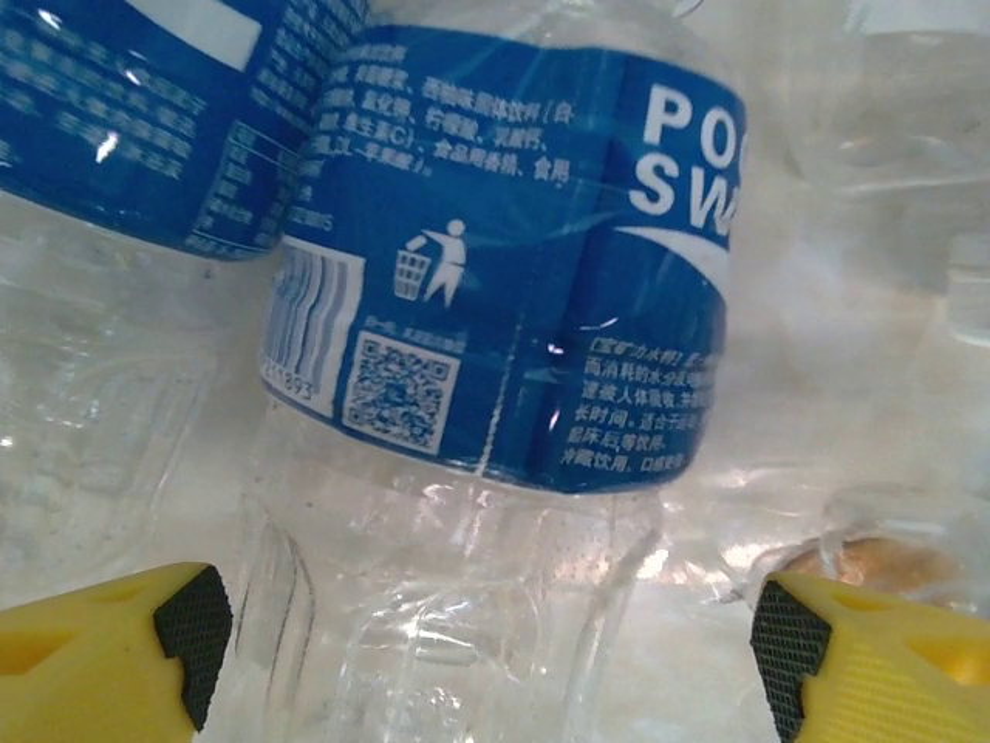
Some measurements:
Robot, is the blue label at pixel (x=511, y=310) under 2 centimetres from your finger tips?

no

